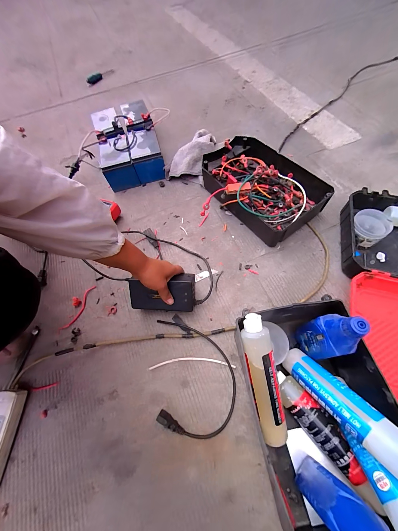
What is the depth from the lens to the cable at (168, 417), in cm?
44.3
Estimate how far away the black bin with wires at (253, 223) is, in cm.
62.2
